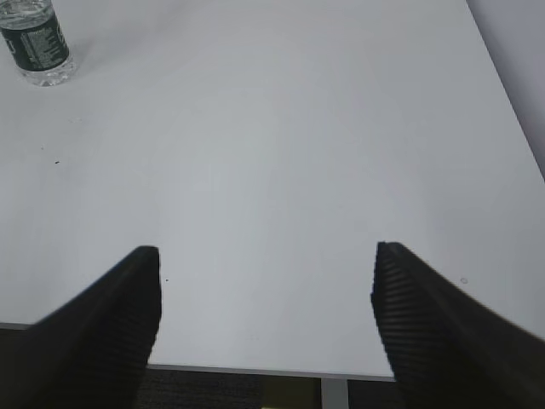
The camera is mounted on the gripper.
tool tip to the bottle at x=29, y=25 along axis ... 365 millimeters
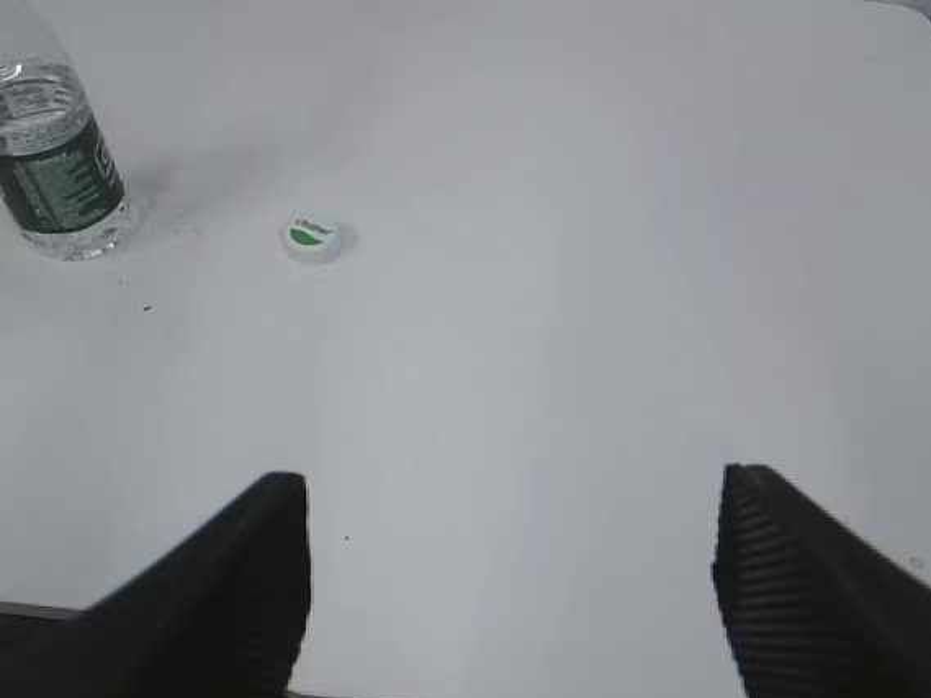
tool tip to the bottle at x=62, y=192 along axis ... 319 millimeters
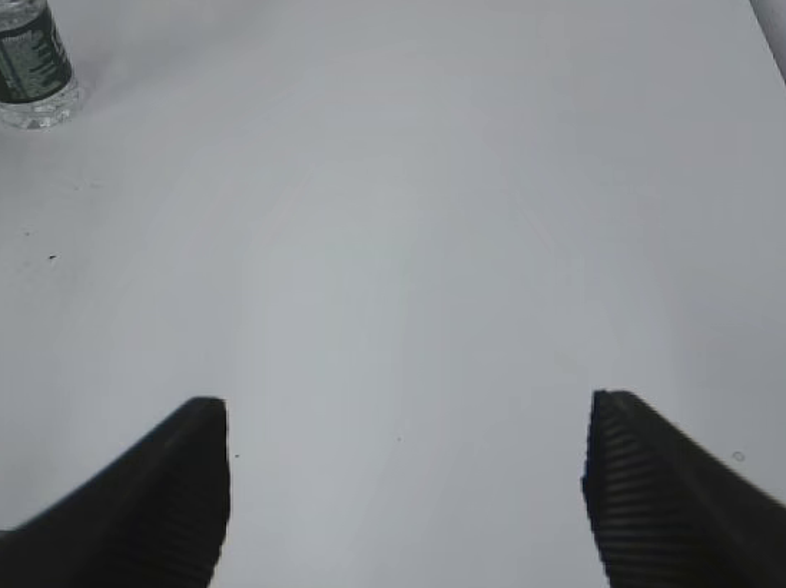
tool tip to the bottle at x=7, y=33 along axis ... 365 millimeters
